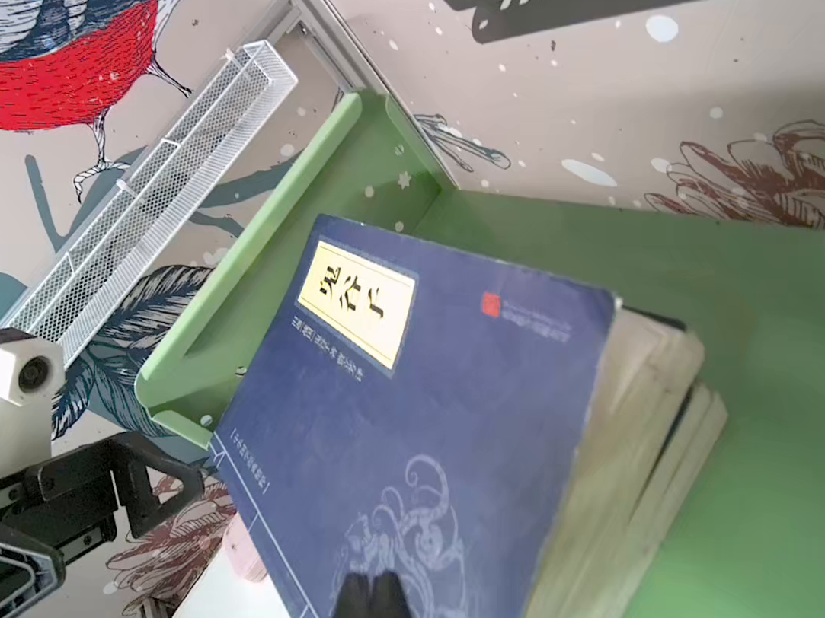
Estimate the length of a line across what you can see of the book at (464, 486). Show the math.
Actual size ≈ 18.4 cm
Opposite edges: (246, 371), (641, 579)
Size in the image = √((641 - 246)² + (579 - 371)²) = 446 px
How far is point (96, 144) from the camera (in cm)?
58.7
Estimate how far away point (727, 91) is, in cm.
40.1
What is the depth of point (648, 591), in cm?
14.8
